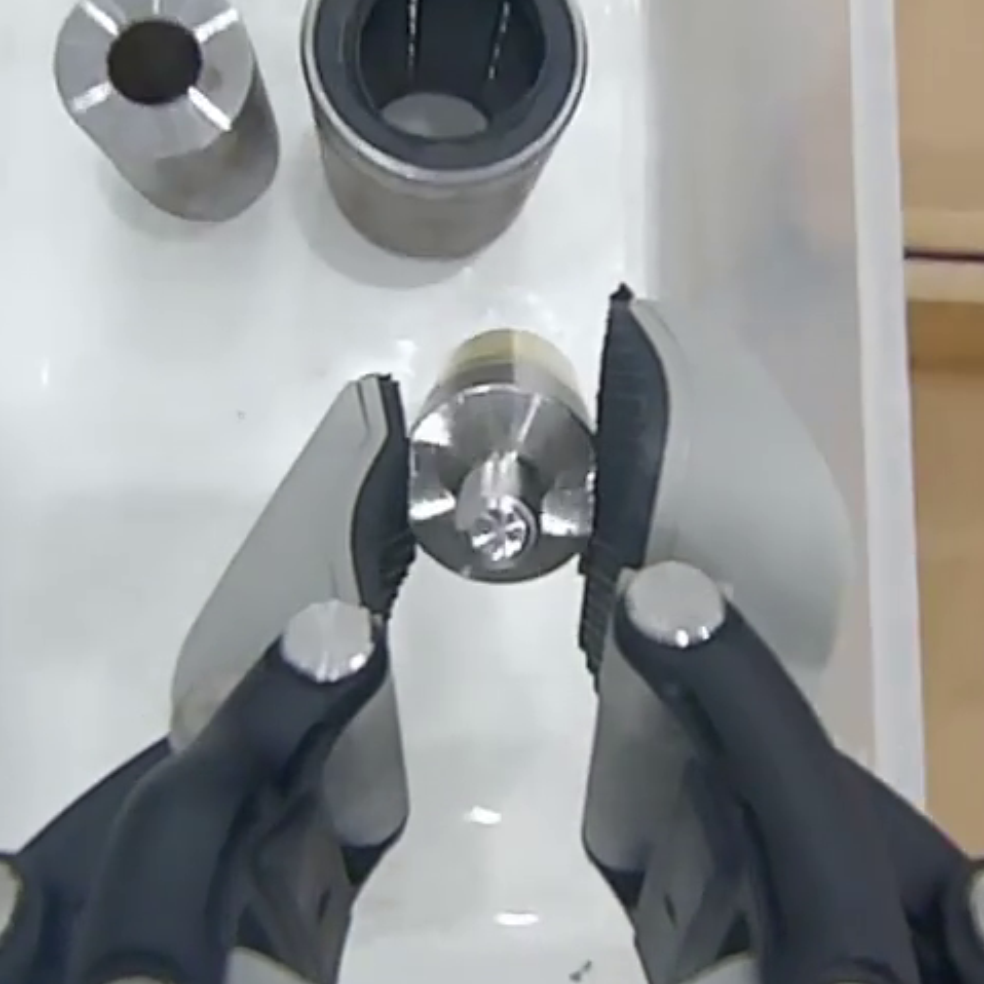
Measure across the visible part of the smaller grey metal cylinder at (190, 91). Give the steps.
Actual size: about 3.6 cm
Endpoints: (80, 128), (257, 69)
Apparent size = sqrt((257 - 80)^2 + (128 - 69)^2) = 187 px
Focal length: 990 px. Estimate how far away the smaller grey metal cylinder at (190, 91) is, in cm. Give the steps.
Depth = focal length * actual size / apparent size = 990 * 3.6 / 187 = 19.1 cm
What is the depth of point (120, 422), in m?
0.233
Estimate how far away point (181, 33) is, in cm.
19.2
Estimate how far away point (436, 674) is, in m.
0.238
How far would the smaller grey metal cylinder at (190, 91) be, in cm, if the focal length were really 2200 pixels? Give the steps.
Depth = focal length * actual size / apparent size = 2200 * 3.6 / 187 = 42.4 cm
